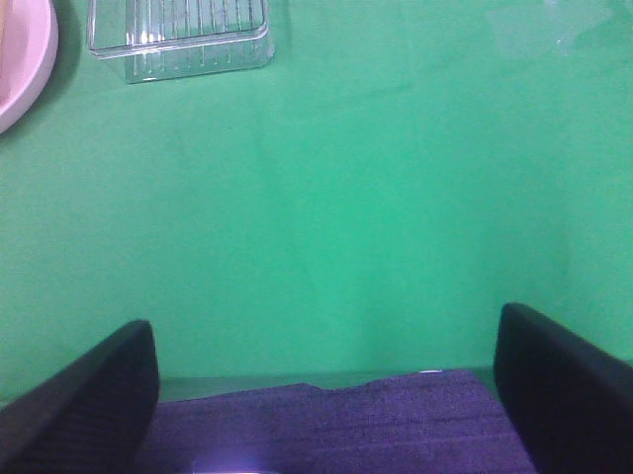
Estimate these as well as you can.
I want to know how far the spot at pixel 594,196 is from the camera. In inches, please.

13.8

ok so the spot at pixel 279,366 and the spot at pixel 380,98, which one is further away from the camera in this shot

spot at pixel 380,98

i need the depth for the spot at pixel 292,246
In inches, please.

13.9

Depth to the spot at pixel 265,260, please. In inches, please.

13.8

Please tell me the depth of the spot at pixel 423,112 as seen from the camera. In inches, please.

14.8

depth from camera for the spot at pixel 120,133
In inches, please.

15.3

Give the 3D distance separating the spot at pixel 423,112 and the spot at pixel 292,246. In inches, please.

5.7

